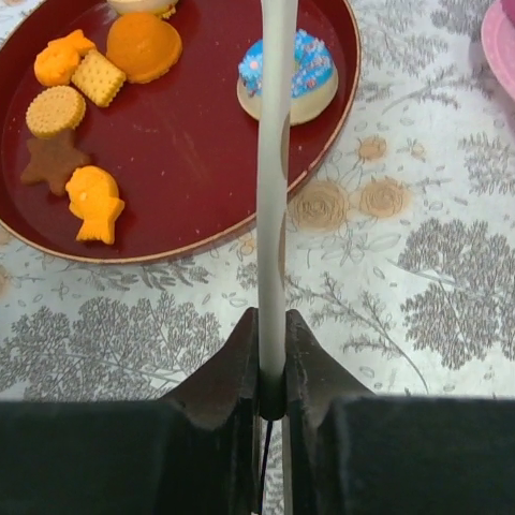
1. Which half of a mirrored copy of this photo contains the orange fish-shaped biscuit at column 96, row 204, left or right?
Right
2. Plotting raw top-origin pixel (x, y) centers on a standard y-up chart, which point sits nearer the chart's bottom, the orange pastry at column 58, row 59 or the orange fish-shaped biscuit at column 96, row 204?
The orange pastry
3. If the camera panned left, would the orange pastry's distance from the centre of the view grow?
No
4. Moving your eyes downward from the top of the picture, which do you hit first: the orange pastry or the orange fish-shaped biscuit at column 96, row 204?
The orange pastry
